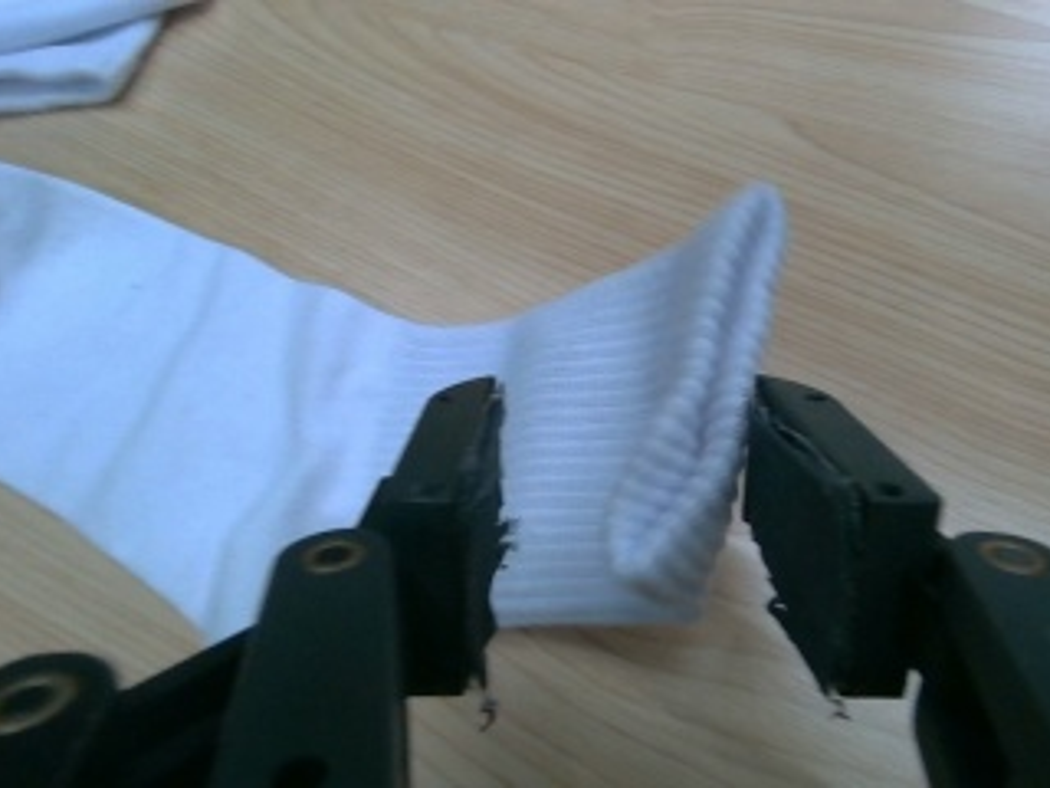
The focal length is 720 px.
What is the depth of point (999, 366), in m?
0.15
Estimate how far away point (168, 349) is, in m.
0.19
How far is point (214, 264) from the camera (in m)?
0.20
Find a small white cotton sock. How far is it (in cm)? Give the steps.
Pixel: (73, 73)
Edges: (43, 45), (57, 106)
Apparent size = √((57 − 43)² + (106 − 45)²) = 63 px
Physical size ≈ 2.1 cm
Depth = focal length × physical size ÷ apparent size = 720 × 2.1 ÷ 63 = 24.0 cm
